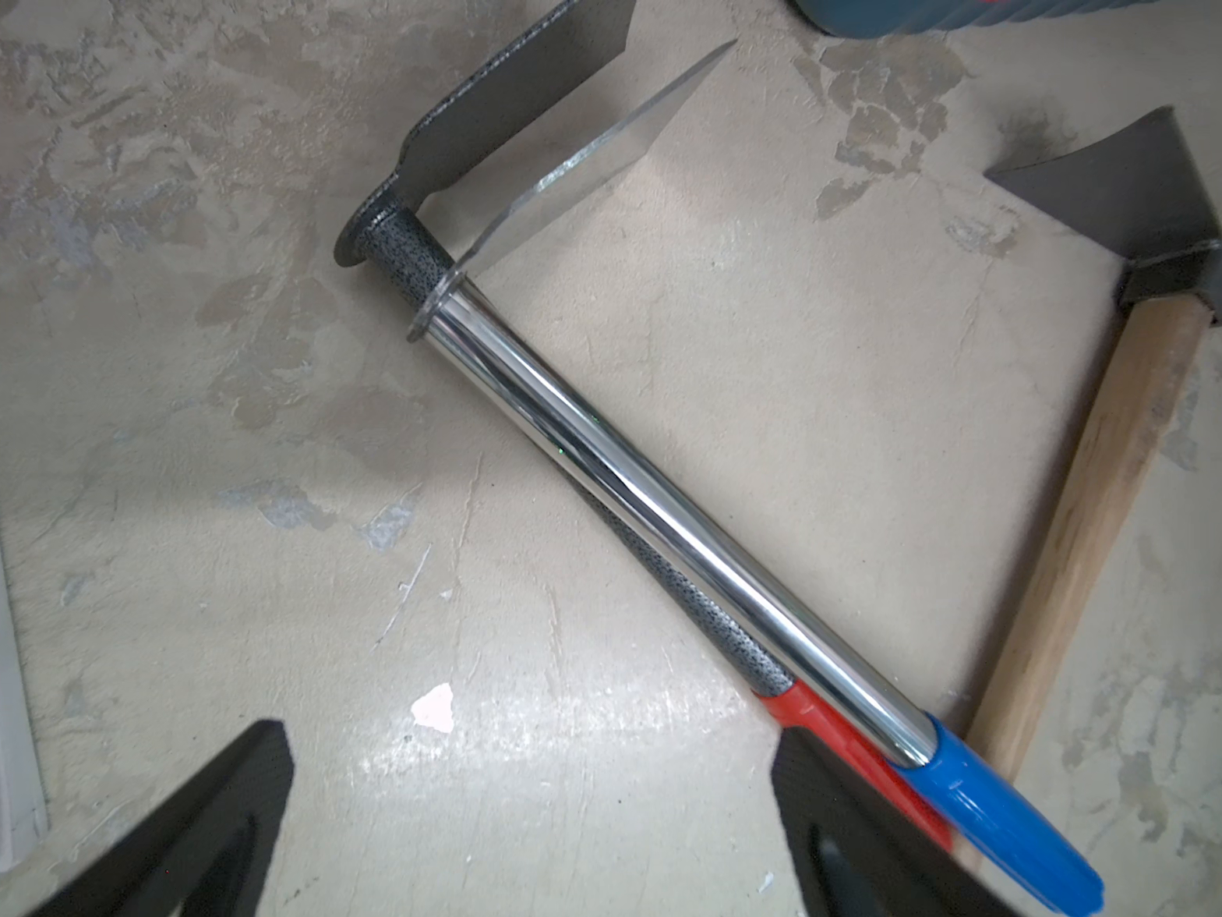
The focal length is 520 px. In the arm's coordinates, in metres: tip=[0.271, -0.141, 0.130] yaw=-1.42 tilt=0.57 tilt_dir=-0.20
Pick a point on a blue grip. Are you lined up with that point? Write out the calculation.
Blue grip: at (1011, 823)
Going straight down, the gripper lands at: (478, 611)
Offset right in the picture ≈ 0.202 m
Offset up in the picture ≈ -0.076 m
Picture right, in the arm's axes = (cos(yaw), sin(yaw)) = (cos(-1.42), sin(-1.42)) = (0.150, -0.989)
Picture up, in the arm's axes = (-sin(yaw), cos(yaw)) = (0.989, 0.150)
Move = offset right · picture right + offset up · picture up = 0.202 · (0.150, -0.989) + (-0.076) · (0.989, 0.150) = (-0.045, -0.211) m
New position = tip + move = (0.271, -0.141) + (-0.045, -0.211) = (0.226, -0.352) m
Distance to move = √((-0.045)² + (-0.211)²) = 0.216 m
Lined up (within 0.02 m)? 0.216 ≥ 0.02, so no
